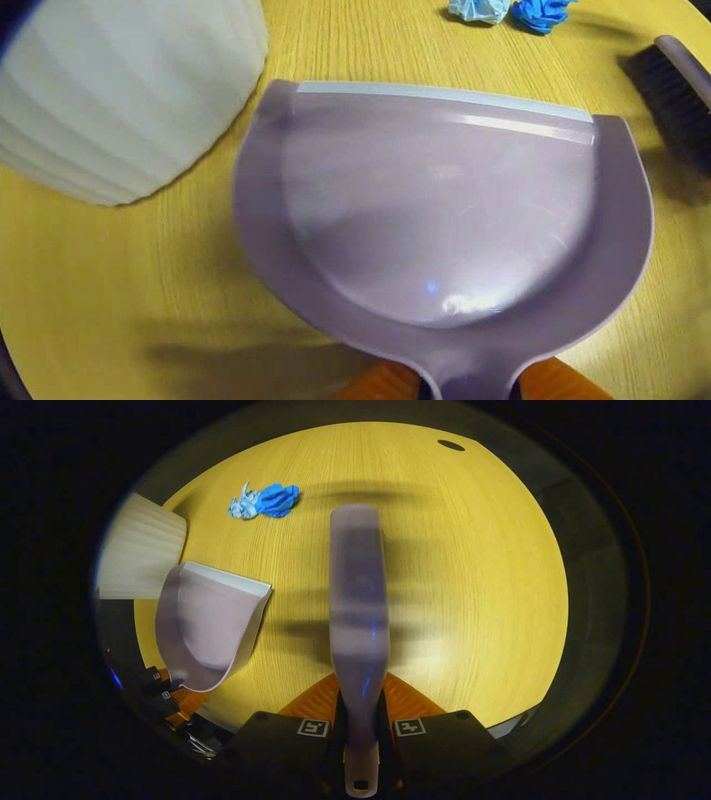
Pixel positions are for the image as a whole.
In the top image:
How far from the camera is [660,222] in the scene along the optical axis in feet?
0.505

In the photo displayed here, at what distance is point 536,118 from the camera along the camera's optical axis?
160 mm

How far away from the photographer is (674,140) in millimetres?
171

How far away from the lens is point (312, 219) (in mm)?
164

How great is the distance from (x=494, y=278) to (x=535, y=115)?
10.3 cm

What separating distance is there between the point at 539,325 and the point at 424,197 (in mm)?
86

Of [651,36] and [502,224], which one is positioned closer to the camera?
[502,224]

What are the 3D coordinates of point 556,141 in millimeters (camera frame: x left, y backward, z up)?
(-107, -160, 39)

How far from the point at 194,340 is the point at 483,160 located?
19.7 cm

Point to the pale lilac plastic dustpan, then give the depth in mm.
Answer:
(441, 206), 159 mm

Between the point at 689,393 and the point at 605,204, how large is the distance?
18.2 cm

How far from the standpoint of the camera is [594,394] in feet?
0.220

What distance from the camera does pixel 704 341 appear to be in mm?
118

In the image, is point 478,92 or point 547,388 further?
point 478,92

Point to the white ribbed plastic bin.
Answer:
[130,61]

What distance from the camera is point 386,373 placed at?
106mm

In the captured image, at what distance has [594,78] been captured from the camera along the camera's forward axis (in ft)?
0.643

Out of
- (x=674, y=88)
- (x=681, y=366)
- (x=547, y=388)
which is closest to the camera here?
(x=547, y=388)

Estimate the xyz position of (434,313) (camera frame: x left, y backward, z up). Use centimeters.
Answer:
(-3.3, -14.2, -5.8)
